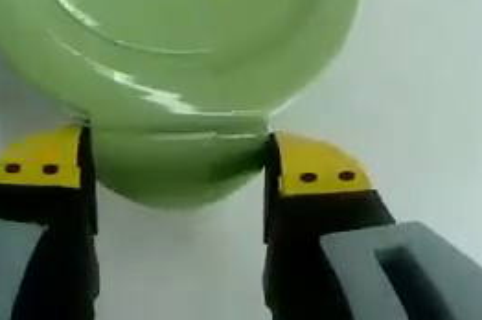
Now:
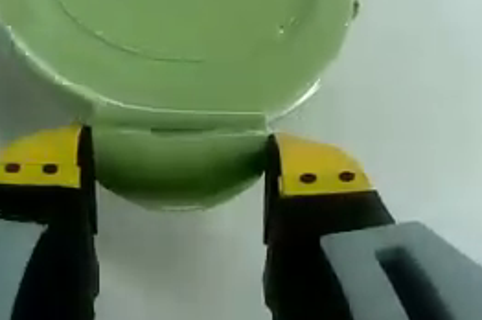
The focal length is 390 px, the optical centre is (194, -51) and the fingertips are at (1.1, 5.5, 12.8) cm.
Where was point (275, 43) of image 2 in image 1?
[272, 37]
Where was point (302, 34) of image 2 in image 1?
[303, 28]
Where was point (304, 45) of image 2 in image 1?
[304, 40]
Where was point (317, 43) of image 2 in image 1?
[319, 38]
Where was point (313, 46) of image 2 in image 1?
[315, 42]
